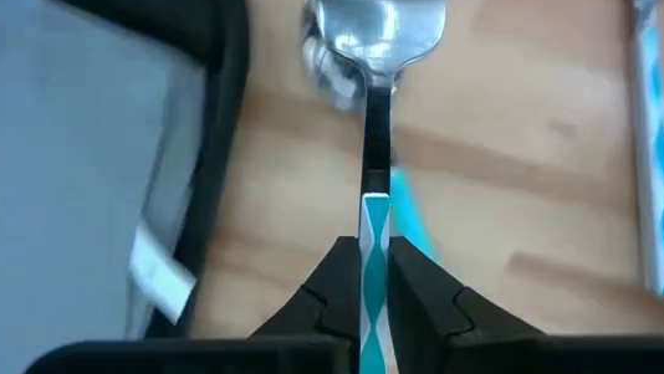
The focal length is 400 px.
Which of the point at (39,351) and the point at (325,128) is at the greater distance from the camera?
The point at (39,351).
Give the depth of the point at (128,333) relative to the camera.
~0.223 m.
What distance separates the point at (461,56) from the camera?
~0.173 m.
